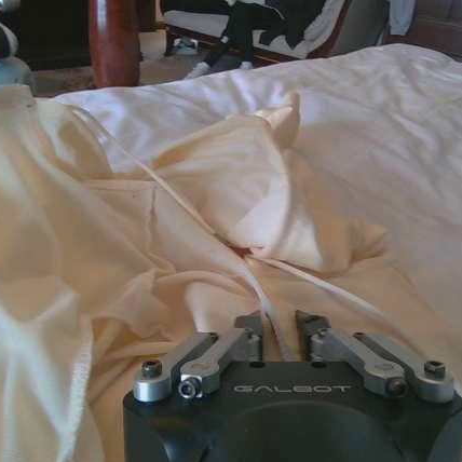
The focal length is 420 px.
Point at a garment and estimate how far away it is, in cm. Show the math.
Pixel: (189, 2)
Edge pixels: (160, 1), (227, 3)
Apparent size = √((227 − 160)² + (3 − 1)²) = 67 px
Actual size ≈ 60.0 cm
Depth = focal length × actual size ÷ apparent size = 420 × 60.0 ÷ 67 = 376.1 cm
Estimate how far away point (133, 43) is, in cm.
86.3
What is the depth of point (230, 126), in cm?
32.2
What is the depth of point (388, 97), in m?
0.861
